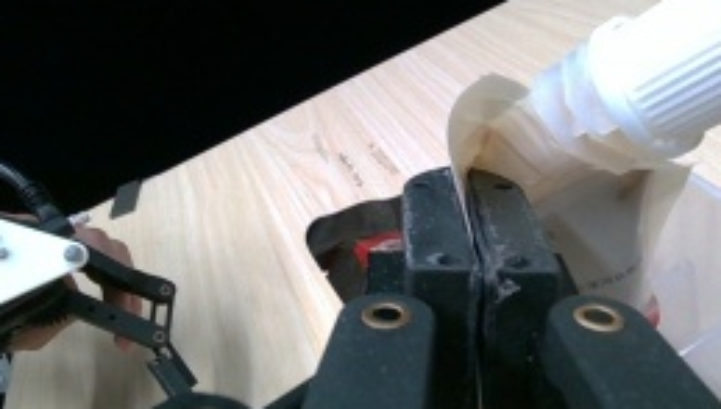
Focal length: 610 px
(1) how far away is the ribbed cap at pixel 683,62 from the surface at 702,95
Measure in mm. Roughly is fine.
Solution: 5 millimeters
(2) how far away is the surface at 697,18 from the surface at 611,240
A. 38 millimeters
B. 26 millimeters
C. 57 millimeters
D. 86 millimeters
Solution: C.
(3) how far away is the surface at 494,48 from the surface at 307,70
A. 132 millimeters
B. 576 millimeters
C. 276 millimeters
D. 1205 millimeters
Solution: B.
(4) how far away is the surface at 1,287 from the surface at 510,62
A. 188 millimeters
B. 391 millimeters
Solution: B.
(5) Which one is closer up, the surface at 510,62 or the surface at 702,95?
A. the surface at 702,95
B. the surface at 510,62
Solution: A.
